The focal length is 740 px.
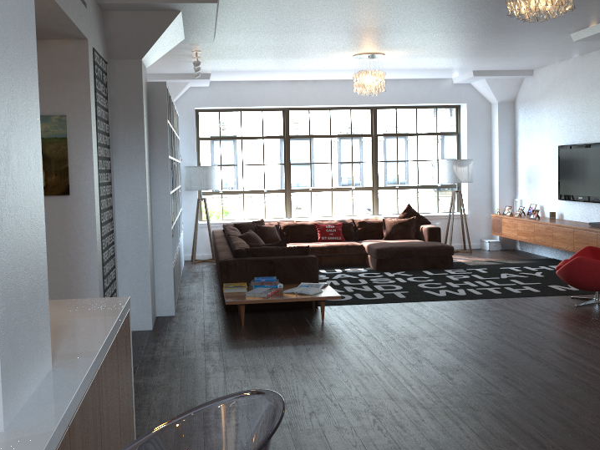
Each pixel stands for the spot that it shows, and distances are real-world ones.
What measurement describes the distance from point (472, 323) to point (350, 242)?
4.55 metres

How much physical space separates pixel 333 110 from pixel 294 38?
455 centimetres

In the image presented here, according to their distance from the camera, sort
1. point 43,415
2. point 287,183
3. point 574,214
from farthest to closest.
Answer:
1. point 287,183
2. point 574,214
3. point 43,415

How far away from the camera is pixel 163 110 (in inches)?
296

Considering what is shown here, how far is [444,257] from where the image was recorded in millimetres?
10636

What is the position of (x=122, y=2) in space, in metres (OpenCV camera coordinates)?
(-1.47, -1.85, 6.11)

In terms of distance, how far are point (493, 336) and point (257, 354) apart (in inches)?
81.4

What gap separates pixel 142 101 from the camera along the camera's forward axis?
686 centimetres

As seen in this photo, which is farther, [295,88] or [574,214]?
[295,88]

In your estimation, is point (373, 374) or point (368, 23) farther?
point (368, 23)

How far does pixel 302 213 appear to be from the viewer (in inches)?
515

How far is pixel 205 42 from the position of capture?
8.13 meters

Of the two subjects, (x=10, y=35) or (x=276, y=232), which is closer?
(x=10, y=35)

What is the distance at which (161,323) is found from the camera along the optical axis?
7.32 meters

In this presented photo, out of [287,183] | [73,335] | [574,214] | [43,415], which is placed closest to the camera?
[43,415]

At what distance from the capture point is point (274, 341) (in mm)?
6421

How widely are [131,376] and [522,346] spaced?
3.56 metres

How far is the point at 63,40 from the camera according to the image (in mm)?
5513

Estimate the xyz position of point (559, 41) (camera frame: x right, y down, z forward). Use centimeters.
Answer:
(323, -229, 924)

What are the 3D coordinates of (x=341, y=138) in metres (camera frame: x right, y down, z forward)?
(0.73, -1.53, 13.05)

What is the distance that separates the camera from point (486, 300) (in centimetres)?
815

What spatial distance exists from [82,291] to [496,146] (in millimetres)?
8976

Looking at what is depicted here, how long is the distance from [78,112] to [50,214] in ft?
2.65
